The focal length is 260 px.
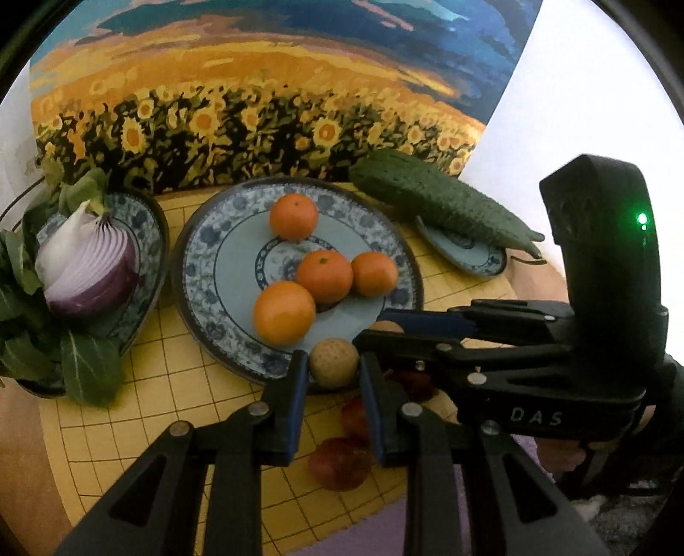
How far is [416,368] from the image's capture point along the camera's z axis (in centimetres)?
11.2

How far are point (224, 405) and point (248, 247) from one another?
0.108m

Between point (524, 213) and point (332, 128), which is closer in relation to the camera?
point (332, 128)

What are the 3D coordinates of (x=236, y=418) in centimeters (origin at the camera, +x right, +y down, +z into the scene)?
(-3.0, 4.1, 7.3)

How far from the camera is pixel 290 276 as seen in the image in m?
0.178

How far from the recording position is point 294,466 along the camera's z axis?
0.122 metres

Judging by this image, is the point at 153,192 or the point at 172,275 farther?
the point at 153,192

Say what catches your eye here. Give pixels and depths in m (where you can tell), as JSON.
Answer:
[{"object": "blue patterned fruit plate", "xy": [201, 265], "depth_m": 0.158}, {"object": "small tan round fruit", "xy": [334, 362], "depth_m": 0.114}, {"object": "purple cloth", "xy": [385, 530]}, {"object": "sunflower painting", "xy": [257, 107], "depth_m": 0.168}, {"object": "cut red onion", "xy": [88, 270]}]

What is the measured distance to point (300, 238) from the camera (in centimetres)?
18.6

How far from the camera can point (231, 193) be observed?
18.6 centimetres

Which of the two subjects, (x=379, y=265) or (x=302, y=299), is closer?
(x=302, y=299)

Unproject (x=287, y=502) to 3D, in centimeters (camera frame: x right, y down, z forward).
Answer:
(-2.4, 11.7, 10.9)

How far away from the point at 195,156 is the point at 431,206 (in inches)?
8.37

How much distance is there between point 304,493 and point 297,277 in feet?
0.425

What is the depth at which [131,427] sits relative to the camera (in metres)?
0.102

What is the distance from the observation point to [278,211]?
170mm

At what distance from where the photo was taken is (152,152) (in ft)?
0.515

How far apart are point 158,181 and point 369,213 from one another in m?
0.193
